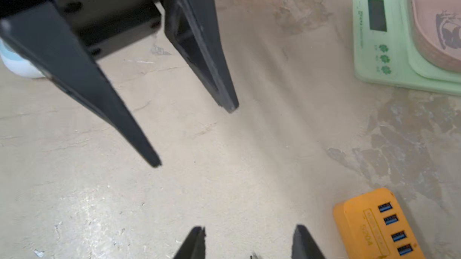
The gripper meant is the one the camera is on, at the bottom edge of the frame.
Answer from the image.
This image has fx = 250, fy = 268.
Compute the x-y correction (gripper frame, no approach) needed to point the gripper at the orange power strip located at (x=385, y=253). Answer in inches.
right 4.3 in, down 4.3 in
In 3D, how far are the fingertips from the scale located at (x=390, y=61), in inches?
11.0 in
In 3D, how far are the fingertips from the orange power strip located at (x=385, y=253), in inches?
6.7 in
